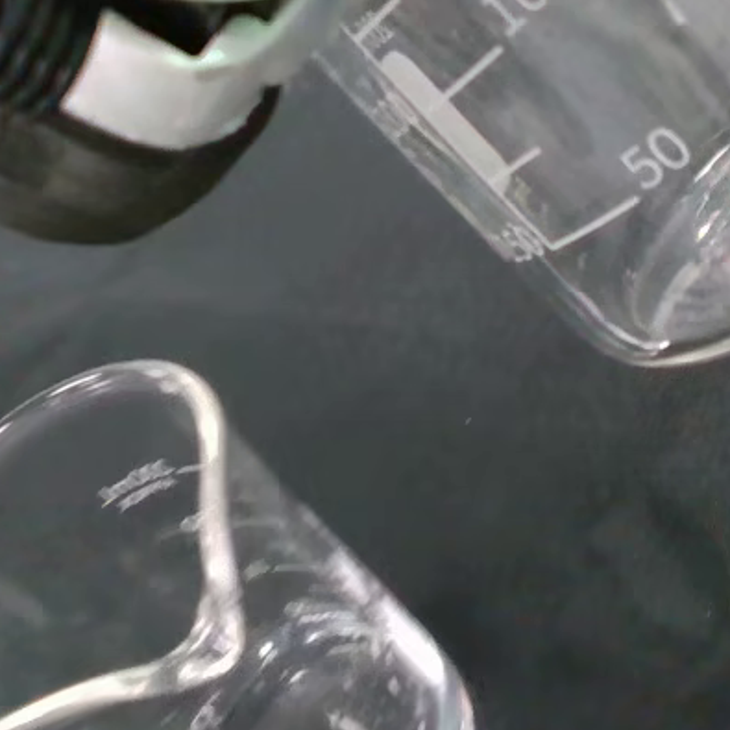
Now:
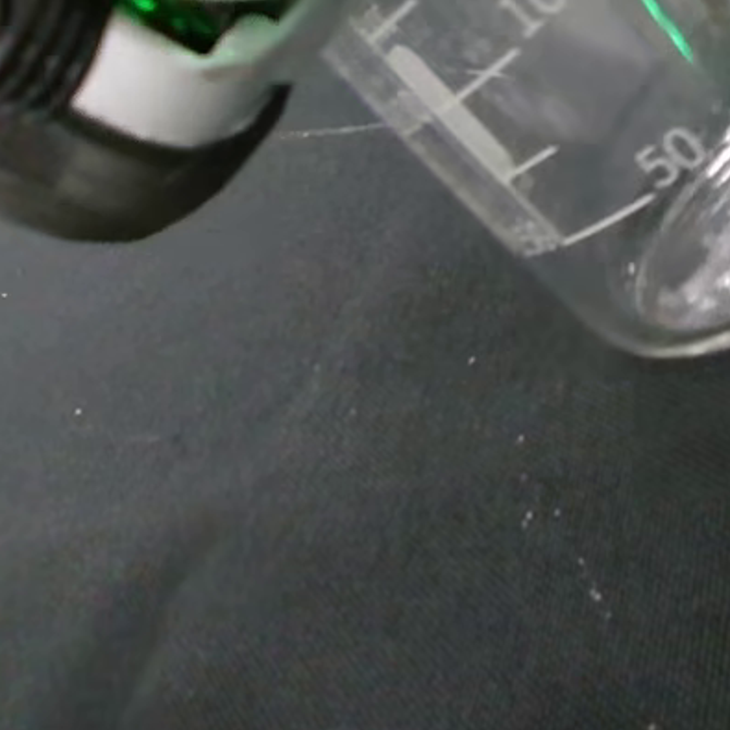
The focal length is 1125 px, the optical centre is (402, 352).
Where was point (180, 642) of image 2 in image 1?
[684, 445]
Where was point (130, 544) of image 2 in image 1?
[624, 370]
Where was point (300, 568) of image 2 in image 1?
out of view
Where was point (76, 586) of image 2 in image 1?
[583, 387]
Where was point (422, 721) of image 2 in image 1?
out of view
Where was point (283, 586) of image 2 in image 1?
out of view
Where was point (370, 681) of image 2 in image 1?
out of view
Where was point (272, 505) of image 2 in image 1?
out of view
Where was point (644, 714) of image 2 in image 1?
out of view
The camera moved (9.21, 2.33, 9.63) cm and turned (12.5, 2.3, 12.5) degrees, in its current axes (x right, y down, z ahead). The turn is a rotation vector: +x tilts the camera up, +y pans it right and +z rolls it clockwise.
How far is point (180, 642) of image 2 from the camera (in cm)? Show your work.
Match in image 1: (684, 445)
Lens distortion: small
With the camera's turn undone = (684, 445) rotated by (-12.5, -2.3, -12.5) degrees = (687, 635)
Disparity in x = 687 - 180 = 507 px
Pixels from centre = 687 - 402 = 285 px
Depth = (focal length × move right - pixels from centre × move ahead) / disparity = (1125 × 9.21 - 285 × 9.63) / 507 = (10361.25 - 2744.55) / 507 = 7616.7 / 507 = 15.0 cm
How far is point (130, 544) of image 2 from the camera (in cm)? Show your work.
Match in image 1: (624, 370)
Lens distortion: small
With the camera's turn undone = (624, 370) rotated by (-12.5, -2.3, -12.5) degrees = (608, 572)
Disparity in x = 608 - 130 = 478 px
Pixels from centre = 608 - 402 = 206 px
Depth = (focal length × move right - pixels from centre × move ahead) / disparity = (1125 × 9.21 - 206 × 9.63) / 478 = (10361.25 - 1983.78) / 478 = 8377.47 / 478 = 17.5 cm
